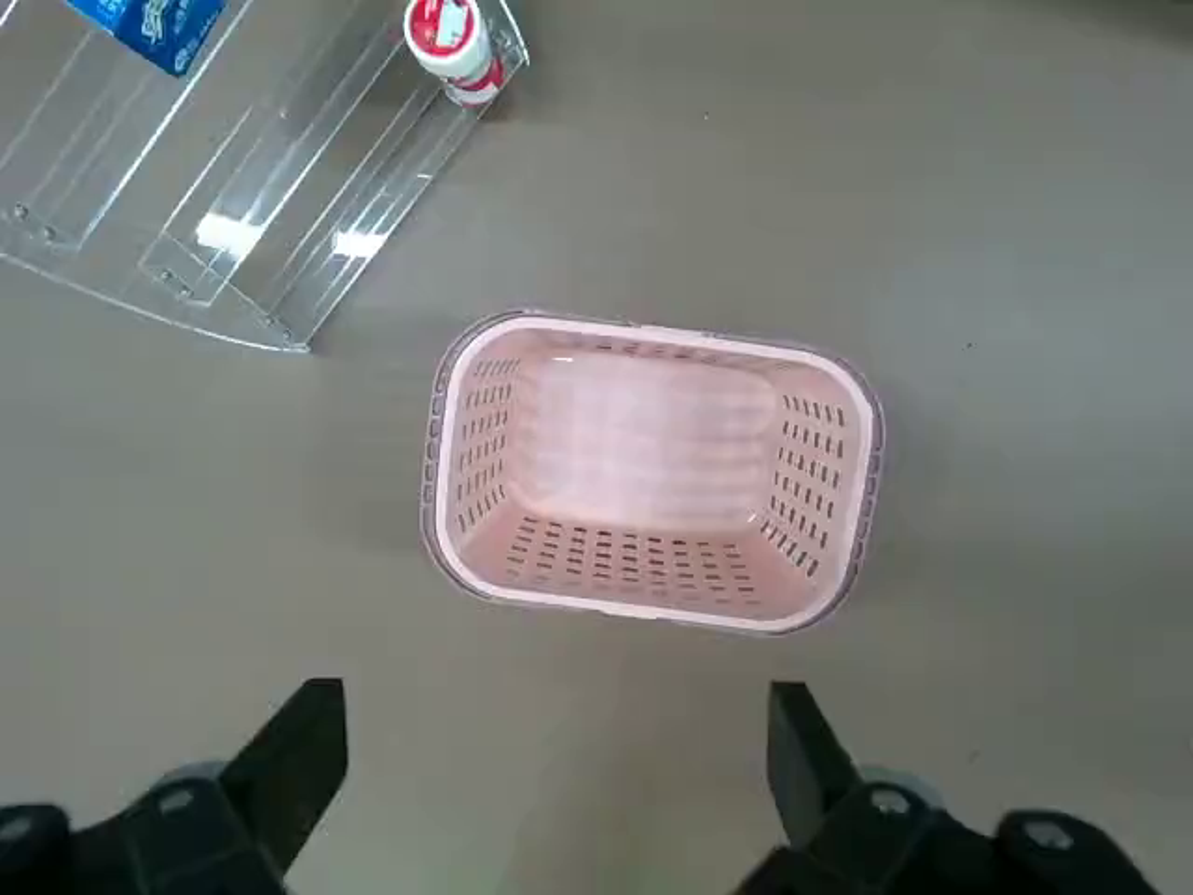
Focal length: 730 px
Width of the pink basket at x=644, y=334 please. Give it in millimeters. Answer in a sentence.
The width of the pink basket at x=644, y=334 is 199 millimeters.
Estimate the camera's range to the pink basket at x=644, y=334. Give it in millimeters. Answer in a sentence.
From the lens, the pink basket at x=644, y=334 is about 472 millimeters away.
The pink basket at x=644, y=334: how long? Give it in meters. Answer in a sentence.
The estimate for the length of the pink basket at x=644, y=334 is 0.301 meters.
